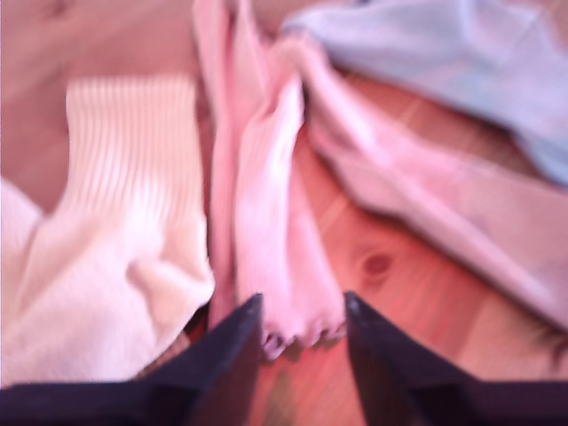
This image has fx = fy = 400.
In the real scene, the pink toe sock at (267, 223) and the beige sock at (116, 267) are separated by 6.9 centimetres, point to point.
In the real scene, the spot at (312, 127) and the spot at (547, 168) are separated by 14.9 centimetres, point to point.
In the real scene, the spot at (82, 122) and the light blue sock at (461, 62) are separated by 23.1 centimetres, point to point.
In the real scene, the spot at (451, 277) and the spot at (74, 37) are separated by 27.2 centimetres, point to point.
In the real scene, the spot at (105, 273) and the spot at (256, 216) are separated by 7.0 centimetres, point to point.
From the viewpoint of this photo, the beige sock at (116, 267) is 16.1 centimetres away.
Measured from the camera, the closer of the light blue sock at (461, 62) and the spot at (451, 277) is the spot at (451, 277).
